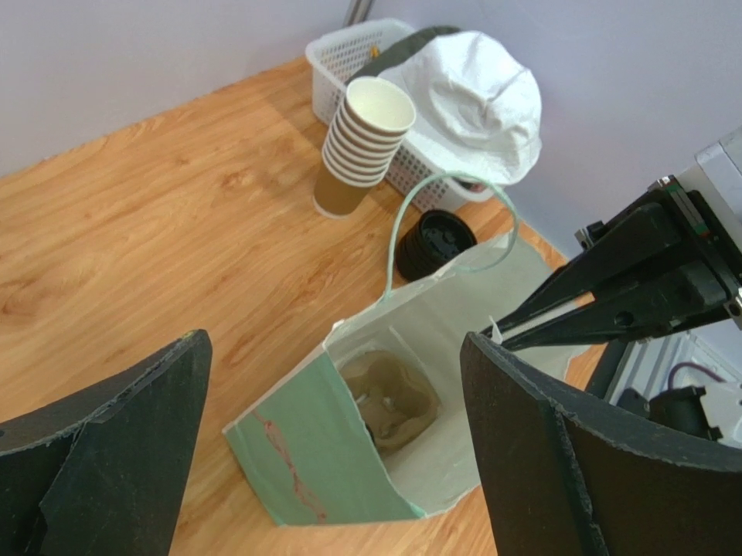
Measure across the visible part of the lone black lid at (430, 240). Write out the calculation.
Real span ~ 11.0 cm
Opposite edges: (395, 264), (462, 220)
Span in pixels = sqrt((462 - 395)**2 + (264 - 220)**2) = 80 px
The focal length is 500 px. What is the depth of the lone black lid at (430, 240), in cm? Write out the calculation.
Depth = focal length * real span / span in pixels = 500 * 11.0 / 80 = 68.8 cm
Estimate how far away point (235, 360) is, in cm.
56.2
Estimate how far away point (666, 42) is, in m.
0.65
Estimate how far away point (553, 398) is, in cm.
9.4
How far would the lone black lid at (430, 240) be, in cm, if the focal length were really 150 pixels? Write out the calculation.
Depth = focal length * real span / span in pixels = 150 * 11.0 / 80 = 20.6 cm
